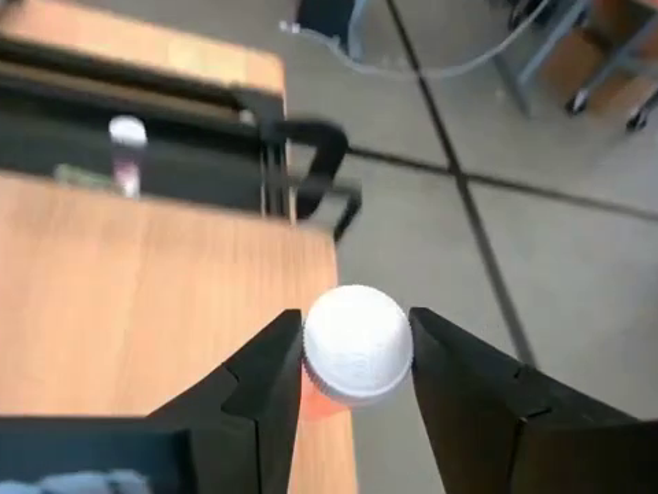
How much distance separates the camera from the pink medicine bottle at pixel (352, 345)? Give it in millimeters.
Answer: 99 millimeters.
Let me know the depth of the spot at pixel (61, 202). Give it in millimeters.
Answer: 192 millimeters.
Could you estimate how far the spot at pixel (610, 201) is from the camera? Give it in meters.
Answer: 2.490 meters.
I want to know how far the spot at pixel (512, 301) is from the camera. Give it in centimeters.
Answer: 176.1 centimeters.
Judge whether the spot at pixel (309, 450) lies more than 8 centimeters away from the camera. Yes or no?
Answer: Yes.
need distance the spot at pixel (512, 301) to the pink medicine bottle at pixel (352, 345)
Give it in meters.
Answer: 1.817 meters.
